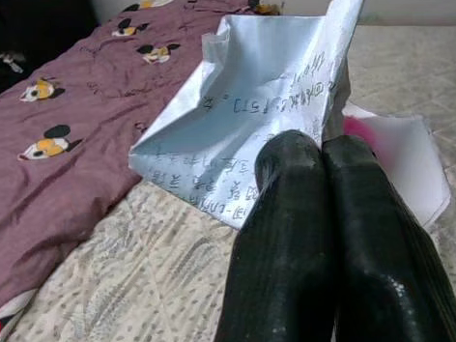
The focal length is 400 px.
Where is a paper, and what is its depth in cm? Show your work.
Location: (269, 77)
Edges: (194, 205), (314, 17)
Span in pixels = √((314 − 194)² + (205 − 17)²) = 223 px
Actual span ≈ 7.8 cm
Depth = focal length × actual span ÷ span in pixels = 400 × 7.8 ÷ 223 = 14.0 cm
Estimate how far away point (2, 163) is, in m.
0.79
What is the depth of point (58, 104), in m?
0.97
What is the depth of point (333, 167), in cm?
8.4
